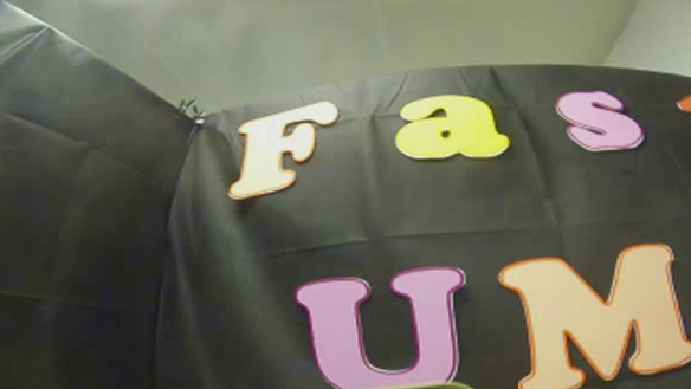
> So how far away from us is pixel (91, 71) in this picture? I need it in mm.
764
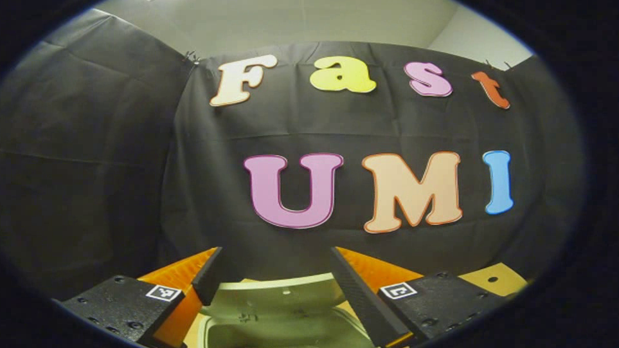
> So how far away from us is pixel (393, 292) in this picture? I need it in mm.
73
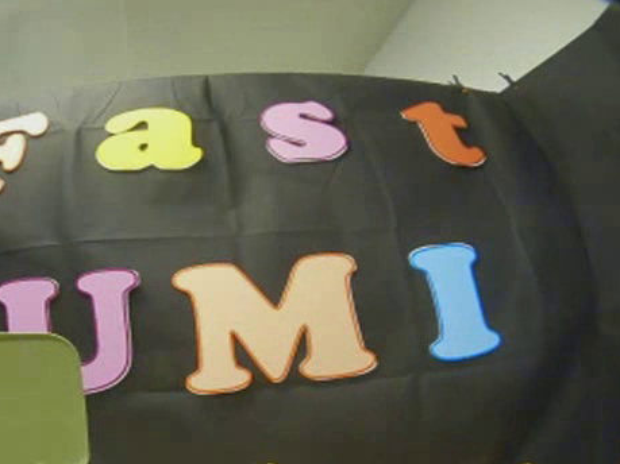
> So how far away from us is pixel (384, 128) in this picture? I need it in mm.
1061
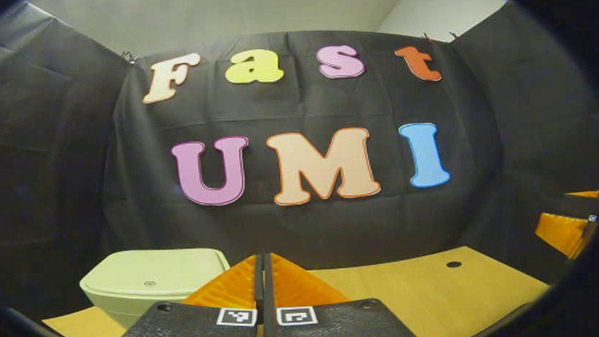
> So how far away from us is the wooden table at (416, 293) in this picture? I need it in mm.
515
